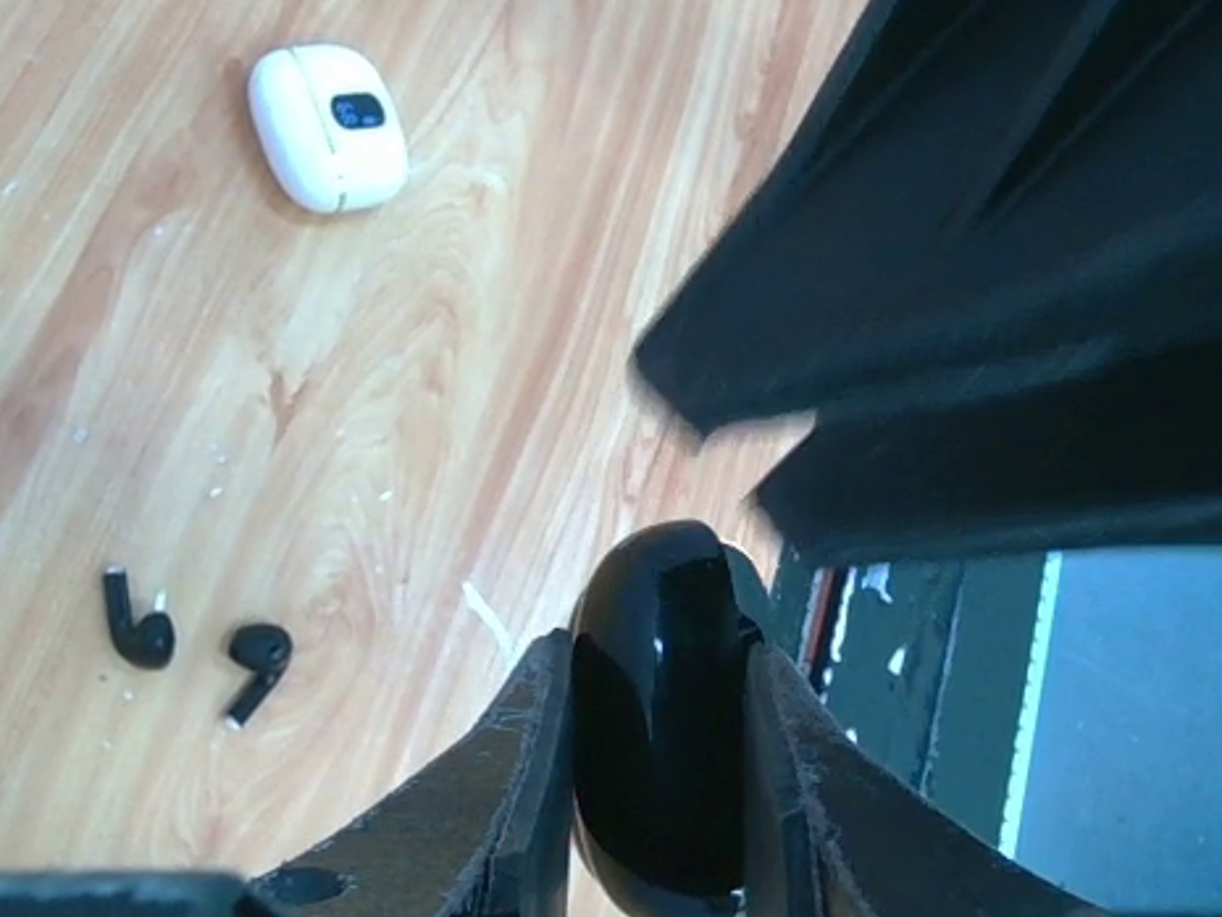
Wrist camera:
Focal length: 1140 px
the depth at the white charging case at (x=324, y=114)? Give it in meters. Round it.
Roughly 0.36 meters from the viewpoint.
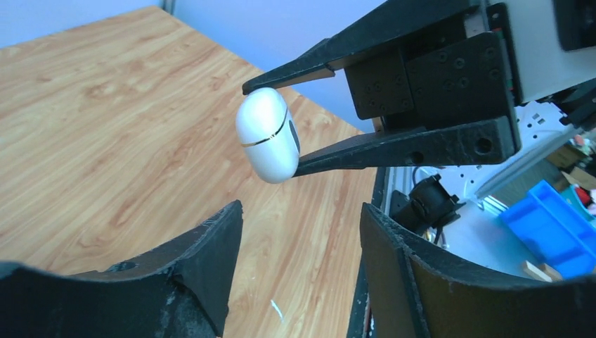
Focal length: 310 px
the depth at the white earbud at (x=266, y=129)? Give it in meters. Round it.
Roughly 0.14 meters from the viewpoint.
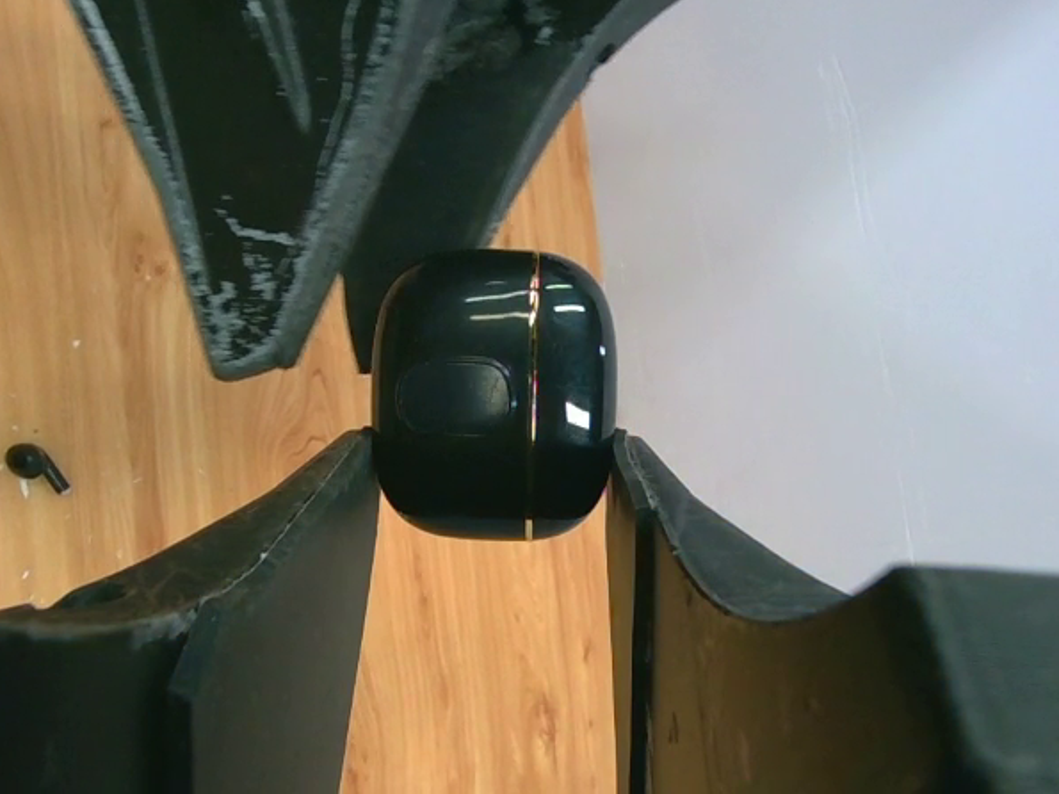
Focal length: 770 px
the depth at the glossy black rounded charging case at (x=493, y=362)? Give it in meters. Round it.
Roughly 0.13 meters from the viewpoint.
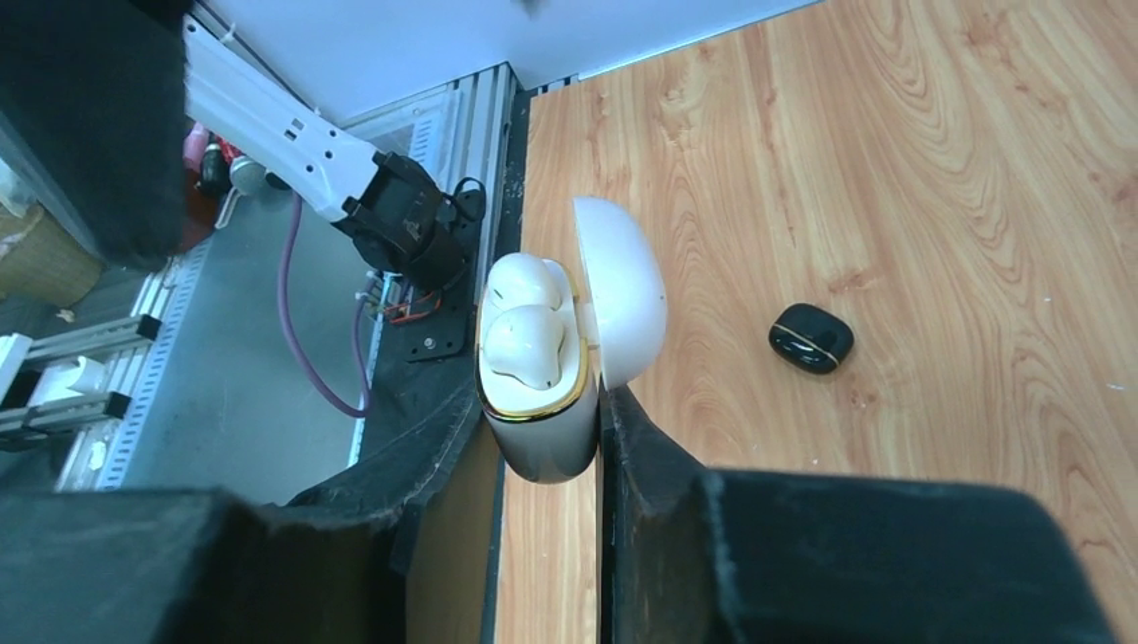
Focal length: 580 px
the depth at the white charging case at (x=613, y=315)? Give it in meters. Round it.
Roughly 0.11 meters from the viewpoint.
